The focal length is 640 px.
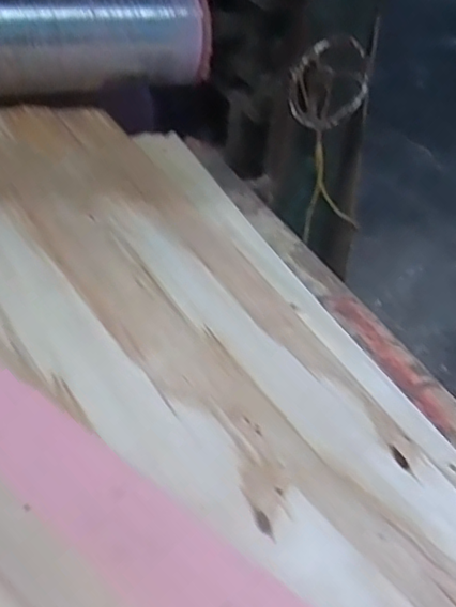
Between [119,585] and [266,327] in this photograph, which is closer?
[119,585]

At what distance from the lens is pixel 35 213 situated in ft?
3.095

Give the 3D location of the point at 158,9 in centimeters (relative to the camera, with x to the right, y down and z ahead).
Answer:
(-12.1, -52.0, 115.4)

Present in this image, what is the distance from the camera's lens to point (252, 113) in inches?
52.72

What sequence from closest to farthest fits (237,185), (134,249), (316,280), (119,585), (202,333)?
1. (119,585)
2. (202,333)
3. (134,249)
4. (316,280)
5. (237,185)

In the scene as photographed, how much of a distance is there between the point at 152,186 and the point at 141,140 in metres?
0.150

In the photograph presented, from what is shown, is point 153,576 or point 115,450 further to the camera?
point 115,450

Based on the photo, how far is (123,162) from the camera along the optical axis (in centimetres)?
114.2

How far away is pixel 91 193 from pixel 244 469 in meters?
0.563

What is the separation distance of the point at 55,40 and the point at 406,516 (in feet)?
3.024

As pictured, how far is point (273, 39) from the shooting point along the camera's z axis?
3.963 feet

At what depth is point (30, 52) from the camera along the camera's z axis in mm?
1079

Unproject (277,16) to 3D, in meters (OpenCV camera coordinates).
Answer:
(0.091, -0.521, 1.181)

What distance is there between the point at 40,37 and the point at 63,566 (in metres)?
0.870

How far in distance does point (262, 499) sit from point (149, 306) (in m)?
0.308

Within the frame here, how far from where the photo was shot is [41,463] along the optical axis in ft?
2.016

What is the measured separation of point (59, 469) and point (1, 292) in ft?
0.912

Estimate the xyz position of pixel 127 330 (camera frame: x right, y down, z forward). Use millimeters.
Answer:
(-122, 34, 787)

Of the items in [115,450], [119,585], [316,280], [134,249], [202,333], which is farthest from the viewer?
[316,280]

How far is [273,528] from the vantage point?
2.016ft

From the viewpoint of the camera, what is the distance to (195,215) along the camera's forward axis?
3.514 feet

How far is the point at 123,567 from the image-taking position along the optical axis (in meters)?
0.531

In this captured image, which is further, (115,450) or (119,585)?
(115,450)
